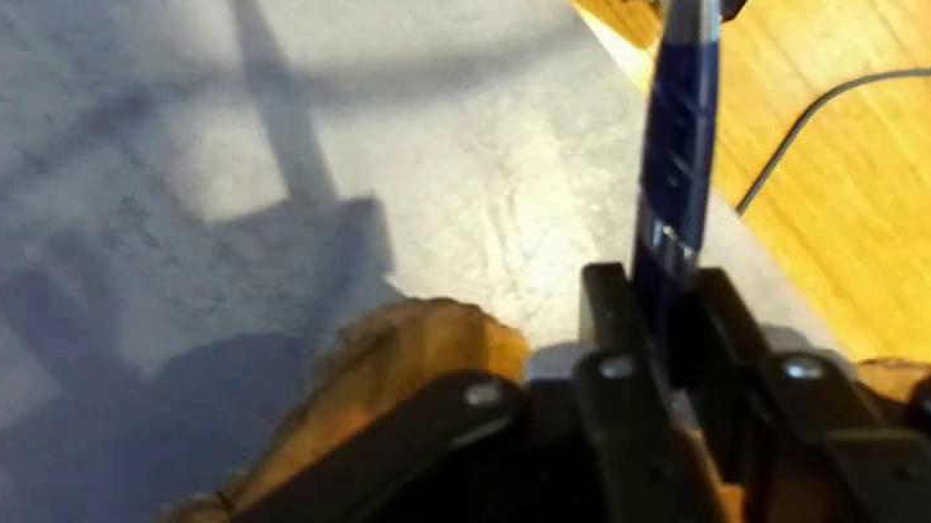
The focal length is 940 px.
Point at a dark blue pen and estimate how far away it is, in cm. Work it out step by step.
Location: (681, 99)
Opposite edges: (647, 119), (716, 126)
Size in pixels = √((716 − 647)² + (126 − 119)²) = 69 px
Real size ≈ 1.1 cm
Depth = focal length × real size ÷ size in pixels = 940 × 1.1 ÷ 69 = 15.0 cm
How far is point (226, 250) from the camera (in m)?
0.254
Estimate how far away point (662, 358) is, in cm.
16.1
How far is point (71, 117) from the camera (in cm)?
24.1
